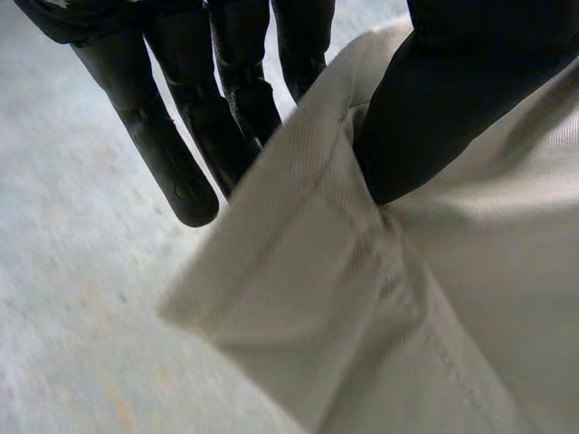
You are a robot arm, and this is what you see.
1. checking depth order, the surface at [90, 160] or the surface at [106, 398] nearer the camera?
the surface at [106, 398]
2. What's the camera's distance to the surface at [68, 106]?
80.9 cm
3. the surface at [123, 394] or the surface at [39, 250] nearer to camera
the surface at [123, 394]
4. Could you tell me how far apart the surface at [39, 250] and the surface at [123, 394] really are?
31.8 cm
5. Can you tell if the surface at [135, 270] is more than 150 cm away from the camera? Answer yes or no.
no
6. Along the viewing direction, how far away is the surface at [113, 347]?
56.1 cm
